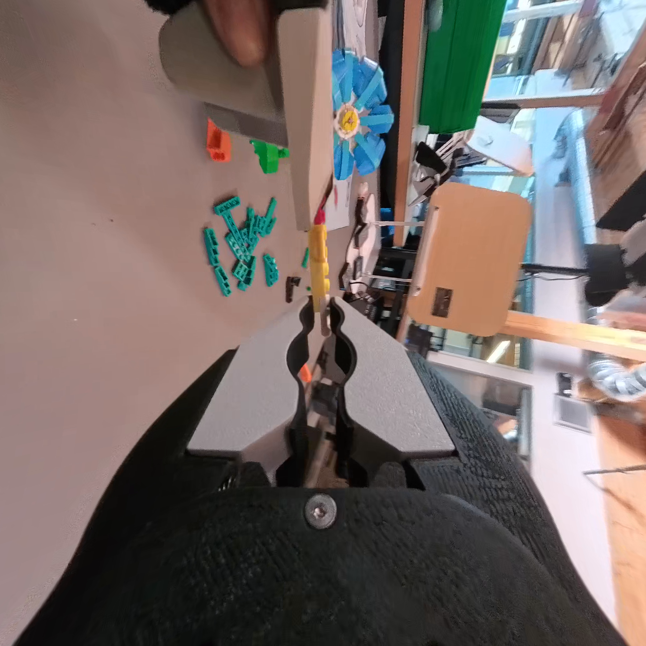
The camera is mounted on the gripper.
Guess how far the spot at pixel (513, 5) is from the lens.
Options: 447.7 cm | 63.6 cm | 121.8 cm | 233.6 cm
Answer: 447.7 cm
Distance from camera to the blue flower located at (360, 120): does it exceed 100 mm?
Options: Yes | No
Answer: Yes
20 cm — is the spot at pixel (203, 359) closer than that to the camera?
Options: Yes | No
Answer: No
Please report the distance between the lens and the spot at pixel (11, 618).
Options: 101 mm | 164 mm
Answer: 164 mm
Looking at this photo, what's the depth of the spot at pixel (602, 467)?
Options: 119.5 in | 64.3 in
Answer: 119.5 in
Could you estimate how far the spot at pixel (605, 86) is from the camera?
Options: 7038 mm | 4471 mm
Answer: 4471 mm
